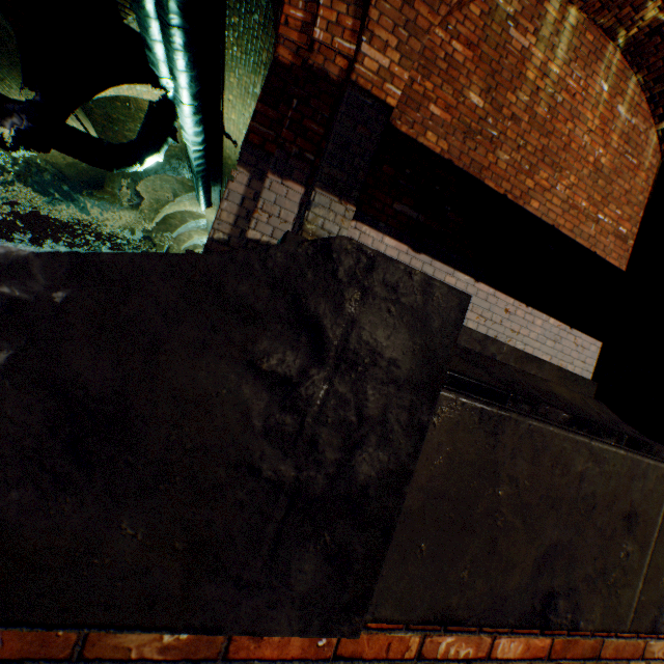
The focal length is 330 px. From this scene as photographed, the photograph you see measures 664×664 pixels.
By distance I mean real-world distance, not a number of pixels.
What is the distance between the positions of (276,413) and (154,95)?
936cm

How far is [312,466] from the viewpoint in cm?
82

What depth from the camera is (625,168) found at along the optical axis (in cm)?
445

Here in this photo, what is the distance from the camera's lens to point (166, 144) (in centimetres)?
774

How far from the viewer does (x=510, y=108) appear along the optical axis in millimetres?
3779

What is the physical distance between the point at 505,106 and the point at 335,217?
2559mm

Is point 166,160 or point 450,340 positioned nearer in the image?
point 450,340

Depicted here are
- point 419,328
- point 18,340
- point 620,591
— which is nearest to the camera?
point 18,340

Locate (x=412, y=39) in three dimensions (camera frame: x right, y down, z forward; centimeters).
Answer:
(74, -268, 304)

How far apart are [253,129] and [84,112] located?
10.9 metres

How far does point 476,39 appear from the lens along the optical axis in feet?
11.7

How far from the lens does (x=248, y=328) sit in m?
0.75

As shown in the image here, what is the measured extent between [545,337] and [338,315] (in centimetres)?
433

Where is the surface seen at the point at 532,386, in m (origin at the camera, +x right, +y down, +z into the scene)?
(2.15, 0.58, 3.55)

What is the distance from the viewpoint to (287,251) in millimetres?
763

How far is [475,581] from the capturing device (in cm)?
106

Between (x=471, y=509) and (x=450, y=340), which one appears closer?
(x=450, y=340)

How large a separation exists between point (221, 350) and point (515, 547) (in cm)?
115

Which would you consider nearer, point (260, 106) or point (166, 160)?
point (260, 106)

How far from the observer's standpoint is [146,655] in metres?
0.82

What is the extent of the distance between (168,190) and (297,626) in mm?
17745

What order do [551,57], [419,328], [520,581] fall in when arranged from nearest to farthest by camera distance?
1. [419,328]
2. [520,581]
3. [551,57]

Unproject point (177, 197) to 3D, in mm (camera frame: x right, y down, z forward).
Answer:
(-7189, -6269, 15492)
